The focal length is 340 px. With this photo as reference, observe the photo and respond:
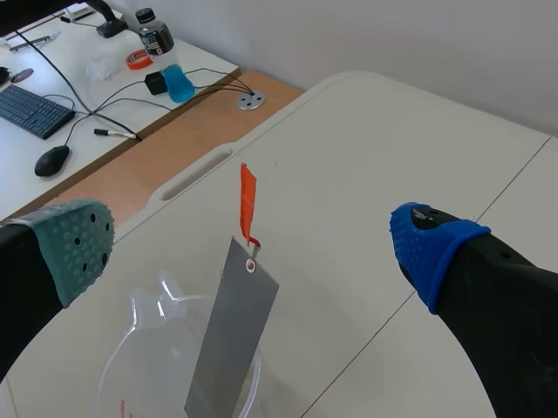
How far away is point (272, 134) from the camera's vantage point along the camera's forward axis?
0.422 metres

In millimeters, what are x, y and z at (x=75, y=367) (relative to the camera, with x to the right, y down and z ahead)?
(-178, 137, 287)

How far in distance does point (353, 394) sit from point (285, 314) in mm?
78

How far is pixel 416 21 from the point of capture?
51.2 centimetres

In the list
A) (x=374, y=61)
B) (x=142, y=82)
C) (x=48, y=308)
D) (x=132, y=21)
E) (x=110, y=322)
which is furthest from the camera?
(x=132, y=21)

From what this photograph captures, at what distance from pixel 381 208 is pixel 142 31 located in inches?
28.27

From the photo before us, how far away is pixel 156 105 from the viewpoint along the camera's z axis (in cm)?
90.7

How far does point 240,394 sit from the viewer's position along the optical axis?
189 millimetres

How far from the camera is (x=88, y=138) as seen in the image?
87.3 centimetres

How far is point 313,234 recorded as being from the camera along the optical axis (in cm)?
32.6

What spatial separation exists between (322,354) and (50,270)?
0.715 ft

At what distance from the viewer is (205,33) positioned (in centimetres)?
102.3

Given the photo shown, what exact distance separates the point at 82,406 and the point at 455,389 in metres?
0.281

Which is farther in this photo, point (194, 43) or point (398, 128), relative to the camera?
point (194, 43)

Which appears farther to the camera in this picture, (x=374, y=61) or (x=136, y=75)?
(x=136, y=75)

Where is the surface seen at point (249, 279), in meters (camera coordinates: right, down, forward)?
(-0.018, 0.037, 0.176)

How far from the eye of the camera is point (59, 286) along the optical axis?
87 mm

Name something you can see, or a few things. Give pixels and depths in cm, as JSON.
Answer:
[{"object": "plate", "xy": [228, 340], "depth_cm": 19.1}]
